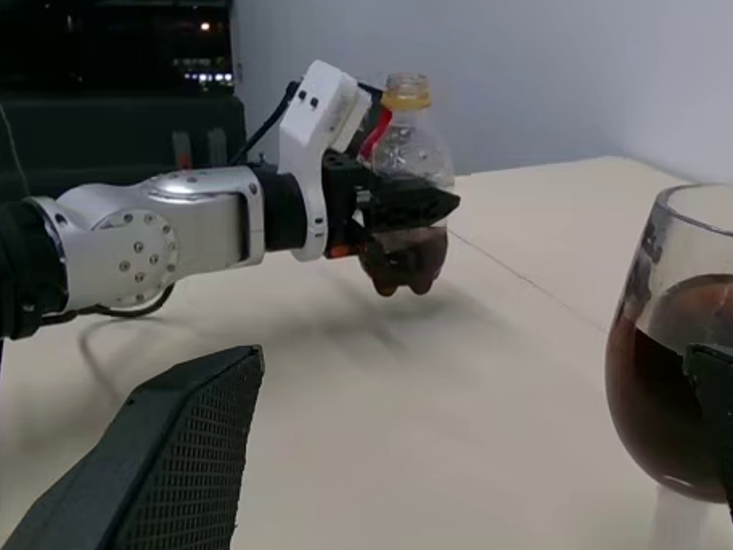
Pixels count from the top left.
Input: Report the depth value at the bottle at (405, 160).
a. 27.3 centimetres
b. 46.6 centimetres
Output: b
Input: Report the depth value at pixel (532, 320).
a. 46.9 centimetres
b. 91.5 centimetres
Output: a
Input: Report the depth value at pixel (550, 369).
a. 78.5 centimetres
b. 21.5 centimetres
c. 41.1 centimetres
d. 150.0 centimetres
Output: c
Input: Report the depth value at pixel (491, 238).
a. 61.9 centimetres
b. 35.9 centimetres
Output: a
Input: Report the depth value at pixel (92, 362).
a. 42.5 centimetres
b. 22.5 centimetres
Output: a
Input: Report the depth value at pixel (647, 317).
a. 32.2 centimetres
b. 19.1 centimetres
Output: b
